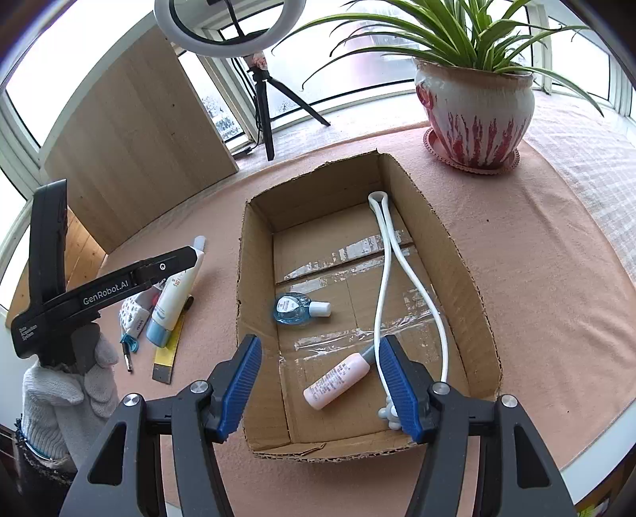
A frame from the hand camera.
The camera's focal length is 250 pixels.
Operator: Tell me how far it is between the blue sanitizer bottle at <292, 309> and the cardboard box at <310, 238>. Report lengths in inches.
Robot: approx. 3.8 in
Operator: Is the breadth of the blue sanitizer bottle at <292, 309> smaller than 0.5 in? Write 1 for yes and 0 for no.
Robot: 0
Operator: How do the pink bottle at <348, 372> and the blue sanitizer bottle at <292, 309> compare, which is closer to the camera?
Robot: the pink bottle
